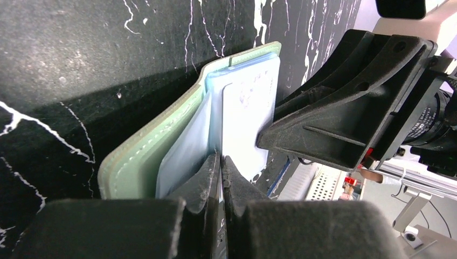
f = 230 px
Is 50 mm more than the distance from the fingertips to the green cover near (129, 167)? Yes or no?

no

